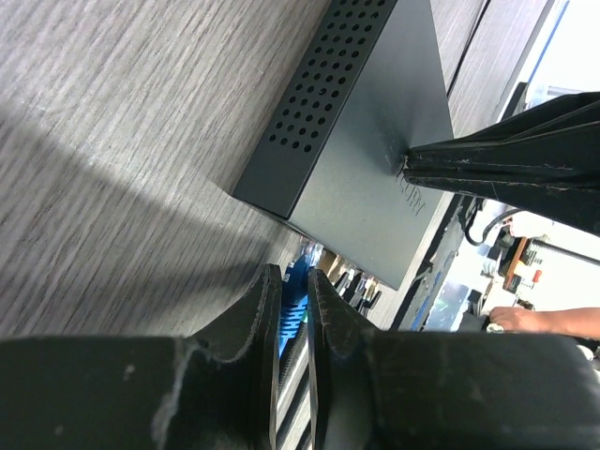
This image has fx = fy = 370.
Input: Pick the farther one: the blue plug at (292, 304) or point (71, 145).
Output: Depth comparison of the blue plug at (292, 304) and point (71, 145): the farther is the blue plug at (292, 304).
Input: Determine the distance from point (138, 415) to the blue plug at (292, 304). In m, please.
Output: The straight-line distance between point (138, 415) and the blue plug at (292, 304) is 0.120 metres.
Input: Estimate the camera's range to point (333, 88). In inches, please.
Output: Point (333, 88) appears at a camera distance of 4.7 inches.
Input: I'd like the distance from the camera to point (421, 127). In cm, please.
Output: In this image, the depth of point (421, 127) is roughly 17.6 centimetres.
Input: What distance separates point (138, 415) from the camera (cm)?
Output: Point (138, 415) lies at roughly 2.9 centimetres from the camera.
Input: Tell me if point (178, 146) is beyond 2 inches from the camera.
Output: Yes
